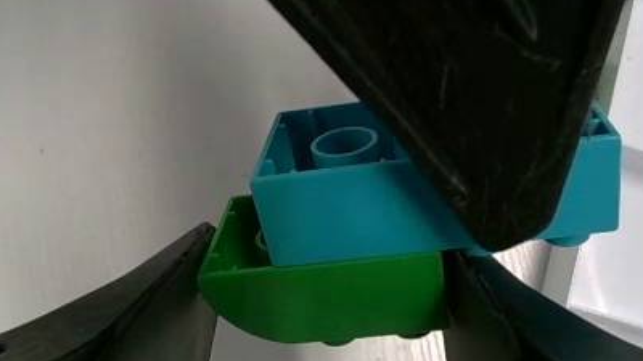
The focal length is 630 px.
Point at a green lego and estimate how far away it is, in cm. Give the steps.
Location: (336, 302)
Opposite edges: (207, 252), (447, 325)
Size in pixels = √((447 - 207)² + (325 - 252)²) = 251 px
Physical size ≈ 4.9 cm
Depth = focal length · physical size / size in pixels = 630 · 4.9 / 251 = 12.3 cm
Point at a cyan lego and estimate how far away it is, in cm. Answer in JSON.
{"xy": [341, 194], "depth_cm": 10.9}
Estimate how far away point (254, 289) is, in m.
0.119
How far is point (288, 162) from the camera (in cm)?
13.1
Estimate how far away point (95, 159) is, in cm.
31.4
